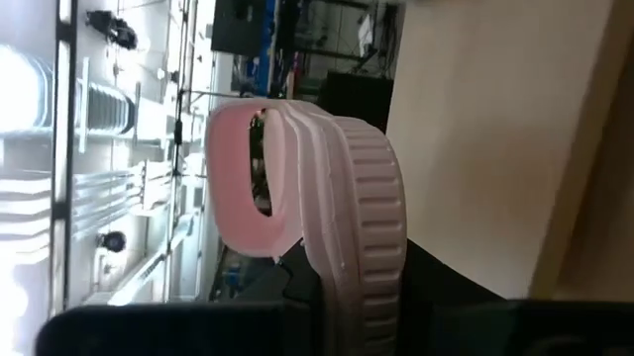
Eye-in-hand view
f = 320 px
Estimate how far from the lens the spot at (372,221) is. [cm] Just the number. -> 7.2
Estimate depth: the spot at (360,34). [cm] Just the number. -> 322.0
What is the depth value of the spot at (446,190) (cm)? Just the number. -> 20.6
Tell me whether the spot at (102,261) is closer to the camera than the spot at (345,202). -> no
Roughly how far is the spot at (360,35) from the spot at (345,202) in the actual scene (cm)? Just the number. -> 349.6
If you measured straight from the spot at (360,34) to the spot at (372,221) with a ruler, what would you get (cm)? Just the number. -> 350.5
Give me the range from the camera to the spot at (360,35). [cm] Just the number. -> 321.7
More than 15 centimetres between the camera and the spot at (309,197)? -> no
